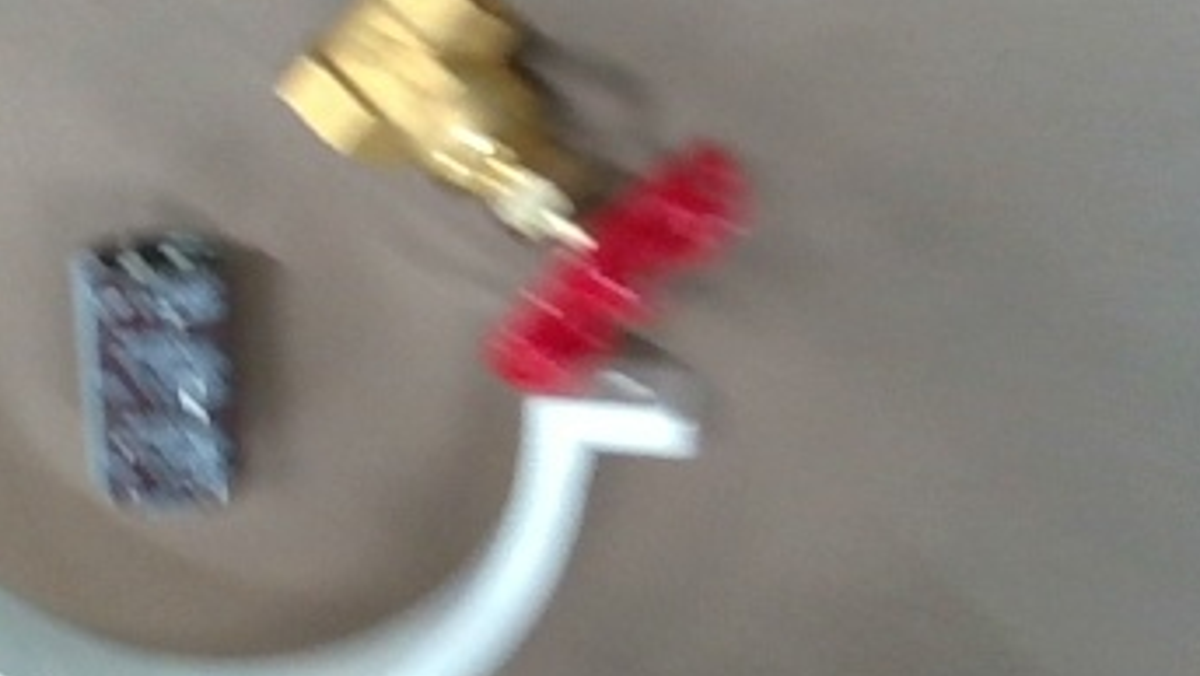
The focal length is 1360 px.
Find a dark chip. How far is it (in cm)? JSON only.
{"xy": [159, 373], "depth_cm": 24.8}
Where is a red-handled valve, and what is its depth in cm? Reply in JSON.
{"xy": [498, 166], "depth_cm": 22.4}
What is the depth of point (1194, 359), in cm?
24.4
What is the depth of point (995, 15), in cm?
22.7
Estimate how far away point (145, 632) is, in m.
0.301
